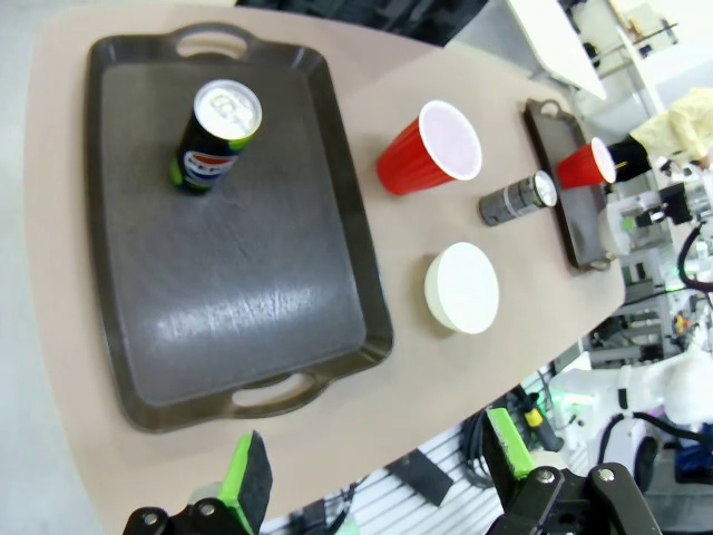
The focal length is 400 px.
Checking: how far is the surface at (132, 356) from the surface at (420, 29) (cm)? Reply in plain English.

Straight-line distance, the surface at (132, 356) to the surface at (420, 29): 67.0 cm.

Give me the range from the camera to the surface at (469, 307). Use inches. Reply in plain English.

The depth of the surface at (469, 307) is 20.2 in.

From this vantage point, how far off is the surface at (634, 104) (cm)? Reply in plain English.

From where the picture was taken, the surface at (634, 104) is about 339.4 cm away.

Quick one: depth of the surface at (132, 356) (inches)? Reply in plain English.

Seen from the camera, the surface at (132, 356) lies at a depth of 12.3 in.

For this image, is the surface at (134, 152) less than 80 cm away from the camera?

yes

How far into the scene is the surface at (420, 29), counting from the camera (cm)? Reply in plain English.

The z-distance from the camera to the surface at (420, 29) is 61.7 cm.

